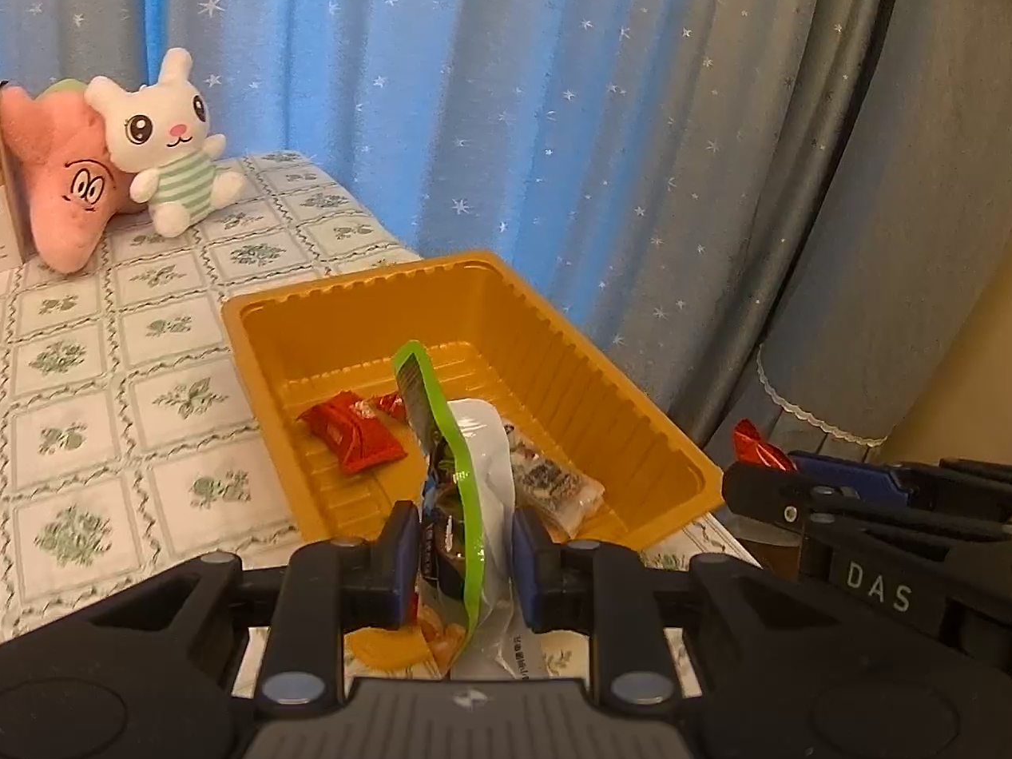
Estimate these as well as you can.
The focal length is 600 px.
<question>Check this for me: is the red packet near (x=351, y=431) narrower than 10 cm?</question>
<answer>Yes</answer>
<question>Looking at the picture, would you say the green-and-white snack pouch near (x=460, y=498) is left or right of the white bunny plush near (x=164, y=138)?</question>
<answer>right</answer>
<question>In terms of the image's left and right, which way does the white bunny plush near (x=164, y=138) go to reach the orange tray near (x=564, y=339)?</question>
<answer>right</answer>
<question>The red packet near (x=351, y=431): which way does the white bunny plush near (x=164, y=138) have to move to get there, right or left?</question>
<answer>right</answer>
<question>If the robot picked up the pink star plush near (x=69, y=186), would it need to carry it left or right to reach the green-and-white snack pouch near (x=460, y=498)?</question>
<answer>right</answer>
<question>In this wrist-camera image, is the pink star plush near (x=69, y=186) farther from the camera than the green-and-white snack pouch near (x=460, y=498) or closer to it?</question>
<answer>farther</answer>
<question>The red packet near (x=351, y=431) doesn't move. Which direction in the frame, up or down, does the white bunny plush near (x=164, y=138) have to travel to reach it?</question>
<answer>down</answer>
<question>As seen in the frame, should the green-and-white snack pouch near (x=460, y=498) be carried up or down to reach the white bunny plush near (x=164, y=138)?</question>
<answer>up</answer>
